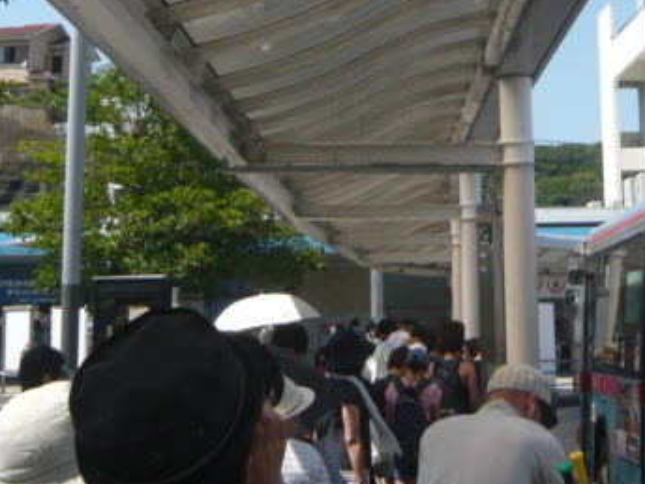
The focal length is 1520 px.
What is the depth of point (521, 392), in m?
4.317
